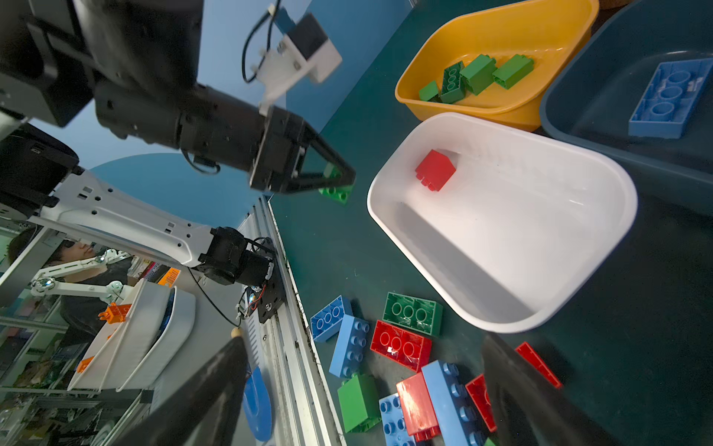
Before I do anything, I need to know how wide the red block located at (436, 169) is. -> 4.3 centimeters.
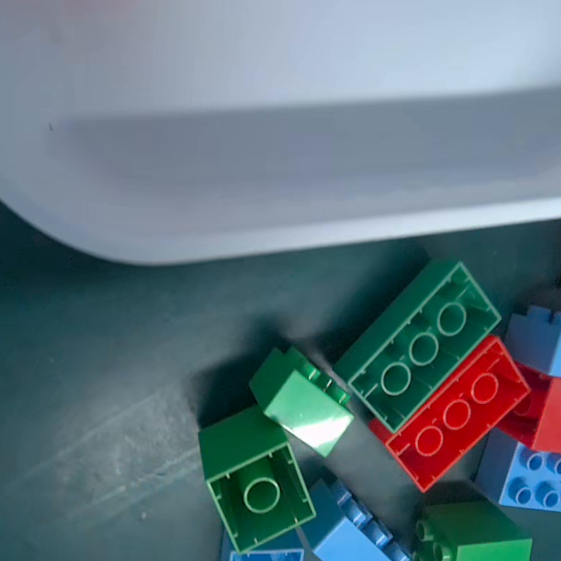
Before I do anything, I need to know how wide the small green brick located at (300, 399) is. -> 2.4 centimeters.
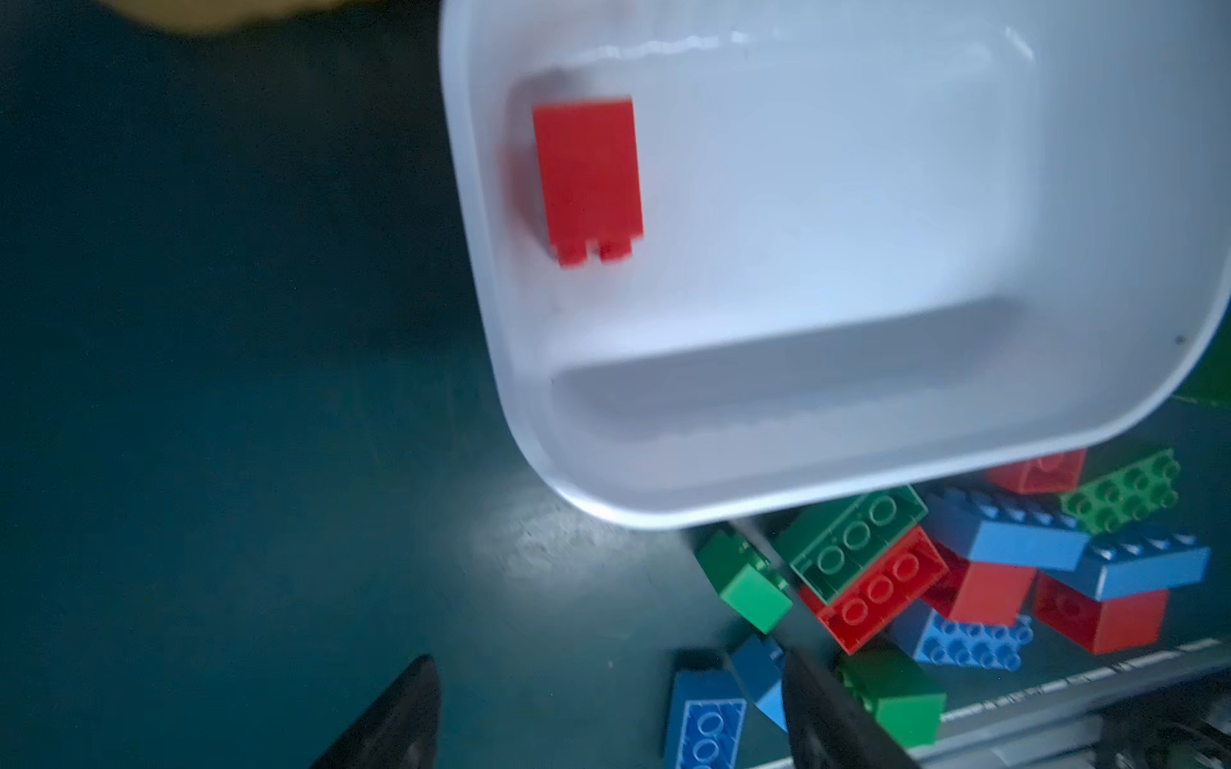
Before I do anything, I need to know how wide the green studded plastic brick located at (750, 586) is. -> 2.6 centimeters.
